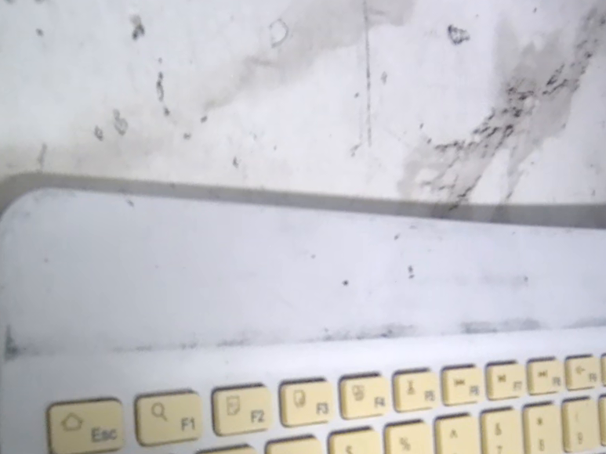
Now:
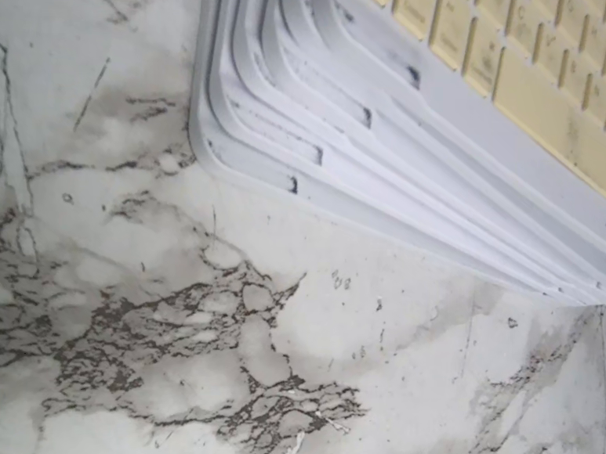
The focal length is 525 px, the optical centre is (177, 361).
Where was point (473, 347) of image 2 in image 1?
[425, 54]
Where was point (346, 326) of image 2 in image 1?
[75, 26]
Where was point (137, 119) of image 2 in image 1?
out of view
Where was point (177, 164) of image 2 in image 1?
out of view
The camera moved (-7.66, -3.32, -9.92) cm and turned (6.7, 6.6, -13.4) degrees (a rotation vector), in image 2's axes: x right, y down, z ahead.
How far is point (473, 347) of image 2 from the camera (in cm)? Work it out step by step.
Same point in image 1: (425, 54)
Lens distortion: small, but non-square pixels can throw off triangulation
Depth by eye: about 23.5 cm
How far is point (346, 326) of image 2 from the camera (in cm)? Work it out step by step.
Same point in image 1: (75, 26)
Lens distortion: small, but non-square pixels can throw off triangulation
Depth by eye: about 19.0 cm
